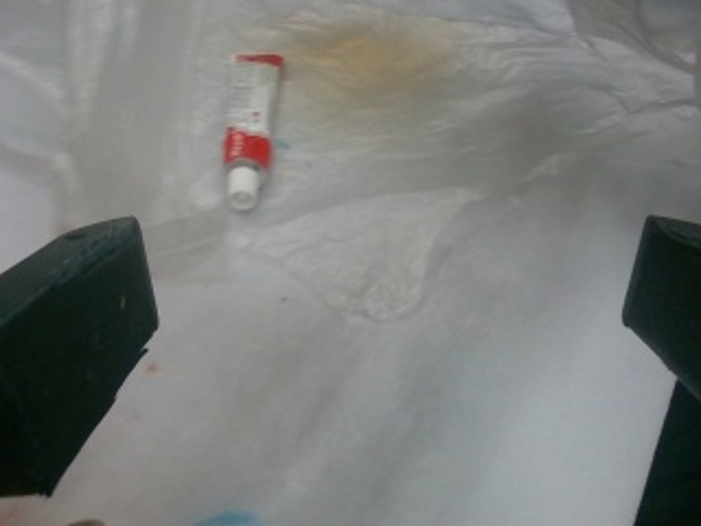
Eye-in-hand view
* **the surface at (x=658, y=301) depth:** 2.9 in
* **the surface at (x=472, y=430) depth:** 7.3 in
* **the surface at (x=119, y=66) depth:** 11.7 in
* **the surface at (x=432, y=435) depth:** 7.2 in
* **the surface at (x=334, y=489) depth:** 6.7 in
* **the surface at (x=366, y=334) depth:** 8.1 in
